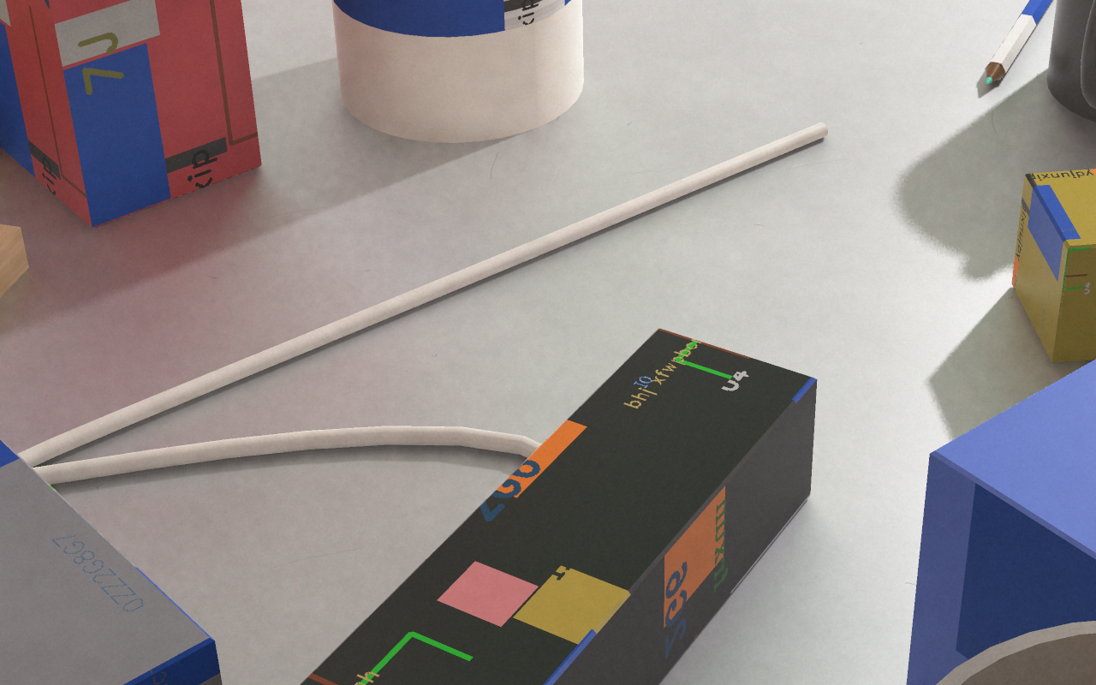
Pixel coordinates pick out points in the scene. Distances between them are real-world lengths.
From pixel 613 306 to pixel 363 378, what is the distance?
81 millimetres

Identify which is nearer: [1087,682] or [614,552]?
[1087,682]

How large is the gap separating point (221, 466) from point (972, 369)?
21.3cm

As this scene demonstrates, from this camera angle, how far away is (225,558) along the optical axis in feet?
1.685

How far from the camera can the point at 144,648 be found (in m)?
0.420

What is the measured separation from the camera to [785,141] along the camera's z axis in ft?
2.212

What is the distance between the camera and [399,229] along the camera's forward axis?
64.4 centimetres

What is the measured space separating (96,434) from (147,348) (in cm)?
4.6

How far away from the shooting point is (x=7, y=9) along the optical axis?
2.088 feet

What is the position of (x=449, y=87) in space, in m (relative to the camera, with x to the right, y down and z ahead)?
(-0.033, -0.086, 0.678)

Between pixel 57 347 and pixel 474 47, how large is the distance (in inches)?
6.85

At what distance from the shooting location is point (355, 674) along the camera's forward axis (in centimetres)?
42.2

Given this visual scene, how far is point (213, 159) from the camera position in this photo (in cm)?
66.6

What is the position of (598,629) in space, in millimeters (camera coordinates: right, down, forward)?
(11, 62, 432)

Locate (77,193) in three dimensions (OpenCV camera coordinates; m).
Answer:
(-0.152, -0.048, 0.647)

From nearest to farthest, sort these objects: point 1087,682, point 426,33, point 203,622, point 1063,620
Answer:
point 1087,682, point 1063,620, point 203,622, point 426,33

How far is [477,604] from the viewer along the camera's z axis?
1.439ft

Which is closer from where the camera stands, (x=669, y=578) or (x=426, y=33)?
(x=669, y=578)

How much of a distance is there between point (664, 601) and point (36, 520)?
0.473ft

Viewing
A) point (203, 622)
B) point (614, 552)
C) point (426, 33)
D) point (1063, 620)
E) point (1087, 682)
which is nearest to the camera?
point (1087, 682)

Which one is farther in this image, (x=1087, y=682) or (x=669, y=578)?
(x=669, y=578)

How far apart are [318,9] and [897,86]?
0.745ft

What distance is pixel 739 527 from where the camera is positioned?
19.19 inches
